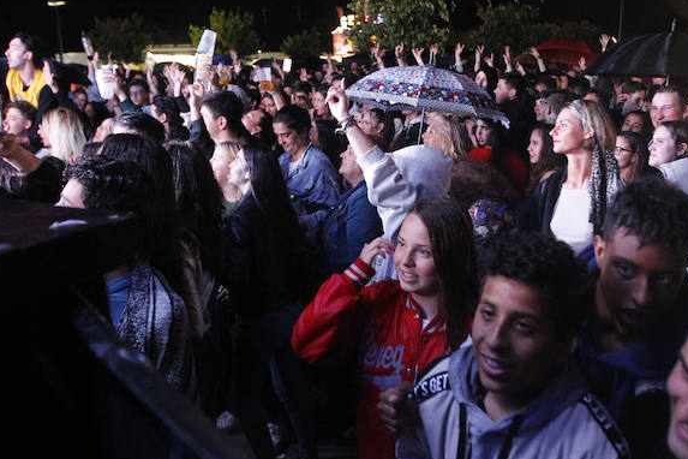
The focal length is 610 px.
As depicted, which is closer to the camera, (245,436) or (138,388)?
(138,388)

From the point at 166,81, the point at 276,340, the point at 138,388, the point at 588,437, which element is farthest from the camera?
the point at 166,81

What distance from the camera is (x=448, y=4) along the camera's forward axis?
33.5 metres

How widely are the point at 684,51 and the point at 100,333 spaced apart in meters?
5.92

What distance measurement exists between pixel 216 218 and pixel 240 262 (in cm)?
31

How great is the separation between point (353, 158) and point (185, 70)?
8552 millimetres

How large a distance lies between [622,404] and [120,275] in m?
1.81

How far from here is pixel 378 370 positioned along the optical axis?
2587 millimetres

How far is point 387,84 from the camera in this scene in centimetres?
542

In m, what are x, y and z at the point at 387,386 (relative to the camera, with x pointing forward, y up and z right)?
(2.56, -0.64, 0.18)

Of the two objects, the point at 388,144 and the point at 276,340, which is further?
the point at 388,144

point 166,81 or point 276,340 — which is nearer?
point 276,340

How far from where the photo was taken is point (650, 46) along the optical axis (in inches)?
222

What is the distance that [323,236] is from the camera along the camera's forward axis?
466 cm

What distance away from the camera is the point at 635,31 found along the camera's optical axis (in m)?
41.3

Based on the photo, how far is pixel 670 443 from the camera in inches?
50.0

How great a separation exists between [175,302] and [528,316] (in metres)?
1.36

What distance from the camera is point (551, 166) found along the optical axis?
5089 millimetres

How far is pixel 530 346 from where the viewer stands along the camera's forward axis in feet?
5.78

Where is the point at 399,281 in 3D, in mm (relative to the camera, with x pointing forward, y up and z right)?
(2734, -228, 246)

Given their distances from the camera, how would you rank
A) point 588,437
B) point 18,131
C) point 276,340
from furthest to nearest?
point 18,131
point 276,340
point 588,437

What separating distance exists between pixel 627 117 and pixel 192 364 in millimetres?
5292

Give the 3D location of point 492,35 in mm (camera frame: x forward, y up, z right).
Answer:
(27465, 8914, 6851)
